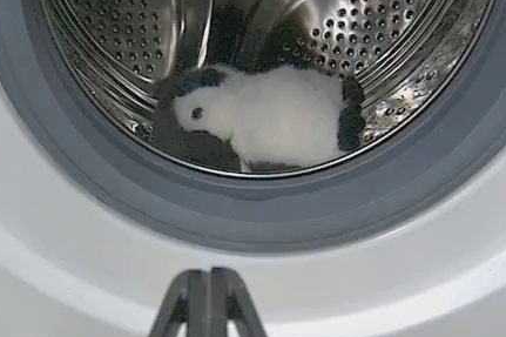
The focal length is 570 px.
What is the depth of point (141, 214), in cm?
40.0
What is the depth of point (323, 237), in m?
0.410
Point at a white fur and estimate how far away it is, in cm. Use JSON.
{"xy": [270, 110], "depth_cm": 56.2}
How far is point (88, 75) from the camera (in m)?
0.424
